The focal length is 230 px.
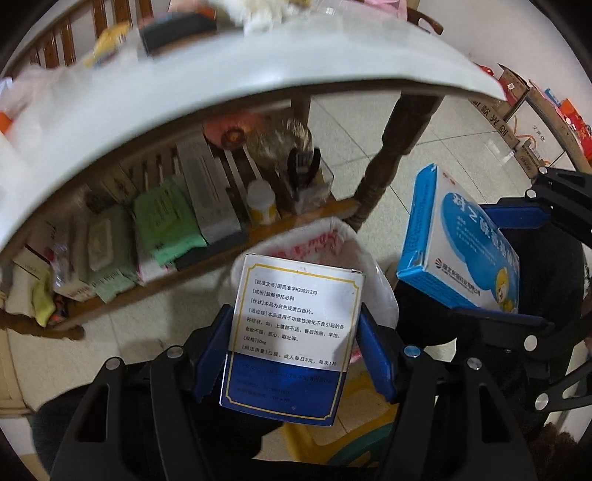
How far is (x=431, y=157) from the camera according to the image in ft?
2.516

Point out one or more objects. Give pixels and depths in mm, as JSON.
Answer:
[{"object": "wooden table leg", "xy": [392, 155], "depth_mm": 318}]

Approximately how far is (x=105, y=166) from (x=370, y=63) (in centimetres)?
14.7

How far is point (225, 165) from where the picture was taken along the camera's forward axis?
0.472m

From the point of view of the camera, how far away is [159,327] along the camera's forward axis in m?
0.498

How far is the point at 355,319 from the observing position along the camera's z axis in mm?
100

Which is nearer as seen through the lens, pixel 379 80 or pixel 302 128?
pixel 379 80

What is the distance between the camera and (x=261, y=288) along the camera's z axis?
104 millimetres

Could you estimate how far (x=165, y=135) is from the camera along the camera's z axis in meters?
0.080

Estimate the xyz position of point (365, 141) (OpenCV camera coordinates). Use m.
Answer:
(0.272, -0.403, 0.752)

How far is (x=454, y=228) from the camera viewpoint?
0.269 feet

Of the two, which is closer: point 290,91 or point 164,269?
point 290,91

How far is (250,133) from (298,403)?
524 mm

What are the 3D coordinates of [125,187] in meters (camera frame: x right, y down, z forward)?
(-0.344, -0.128, 0.360)

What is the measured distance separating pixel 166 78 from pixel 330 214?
391mm

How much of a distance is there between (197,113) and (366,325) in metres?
0.119

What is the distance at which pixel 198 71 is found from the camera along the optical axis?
7.4 centimetres

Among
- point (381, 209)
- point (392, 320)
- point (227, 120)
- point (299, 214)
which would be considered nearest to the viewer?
point (392, 320)
